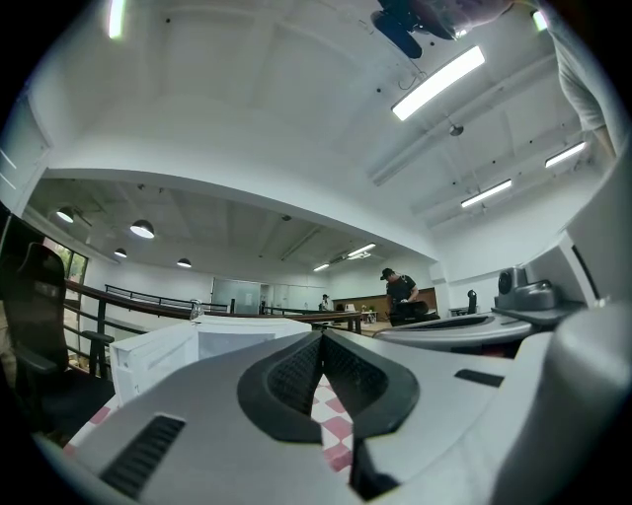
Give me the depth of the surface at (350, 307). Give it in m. That's 2.672 metres.
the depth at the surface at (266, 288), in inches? Close to 213.0 inches.
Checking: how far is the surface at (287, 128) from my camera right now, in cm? The depth is 196.4 centimetres.
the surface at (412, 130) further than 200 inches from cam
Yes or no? no
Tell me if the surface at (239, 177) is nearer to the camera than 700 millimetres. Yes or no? no
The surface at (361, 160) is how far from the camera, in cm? It's roughly 249.2 centimetres from the lens.
